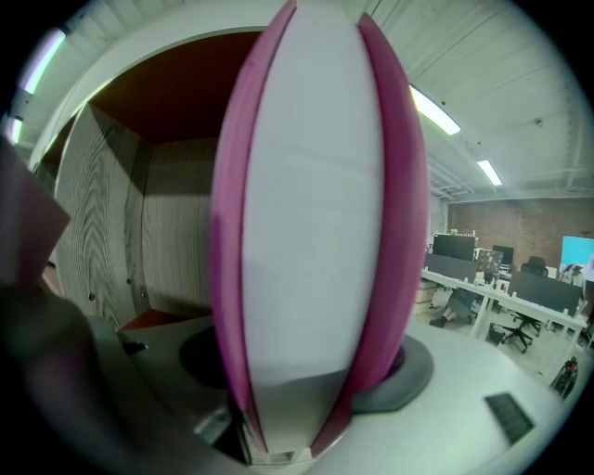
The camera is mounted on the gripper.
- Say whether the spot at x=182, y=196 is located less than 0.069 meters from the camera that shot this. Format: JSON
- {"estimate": false}
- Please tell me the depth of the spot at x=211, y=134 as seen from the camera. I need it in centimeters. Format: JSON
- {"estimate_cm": 13.7}
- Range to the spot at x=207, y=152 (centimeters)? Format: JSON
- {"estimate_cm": 14.6}
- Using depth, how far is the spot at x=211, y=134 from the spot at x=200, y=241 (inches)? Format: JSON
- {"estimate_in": 5.5}
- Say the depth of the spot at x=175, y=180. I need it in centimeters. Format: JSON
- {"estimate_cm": 14.2}
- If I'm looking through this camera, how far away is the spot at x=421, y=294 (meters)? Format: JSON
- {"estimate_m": 1.720}
